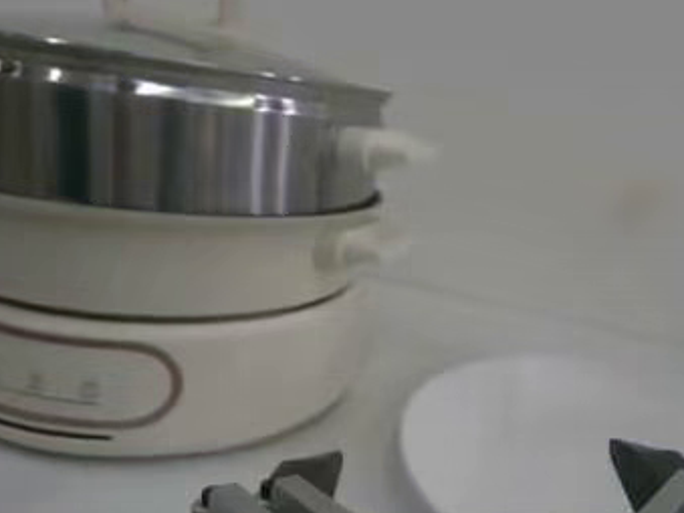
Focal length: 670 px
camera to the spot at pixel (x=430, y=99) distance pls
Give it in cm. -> 75.6cm
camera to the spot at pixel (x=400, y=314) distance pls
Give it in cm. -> 70.4cm
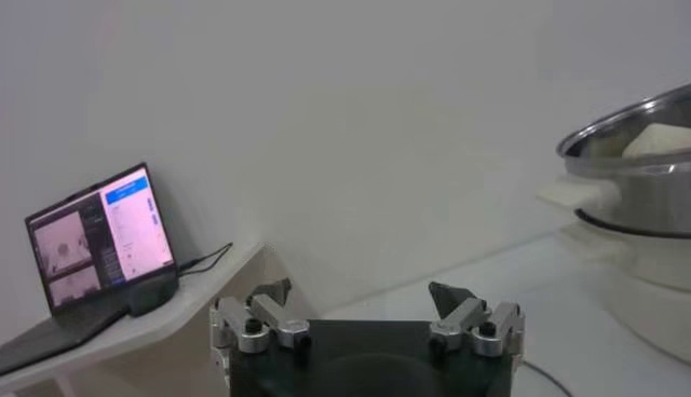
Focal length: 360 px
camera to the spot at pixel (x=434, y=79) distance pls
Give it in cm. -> 65.5cm
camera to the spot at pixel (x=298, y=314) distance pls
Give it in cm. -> 80.6cm
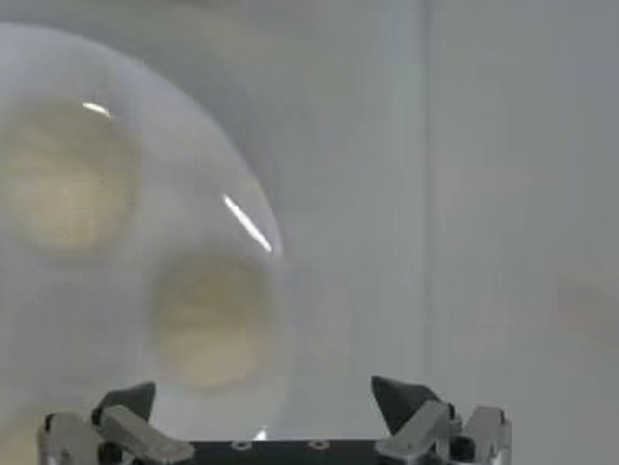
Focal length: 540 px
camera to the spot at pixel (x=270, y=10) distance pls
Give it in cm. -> 43.2cm
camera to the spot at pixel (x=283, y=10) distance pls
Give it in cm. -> 44.1cm
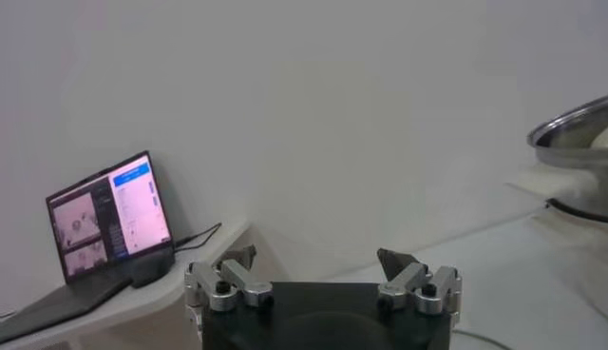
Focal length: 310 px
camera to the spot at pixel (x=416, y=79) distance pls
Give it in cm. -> 63.1cm
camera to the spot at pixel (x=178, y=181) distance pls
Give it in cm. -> 76.9cm
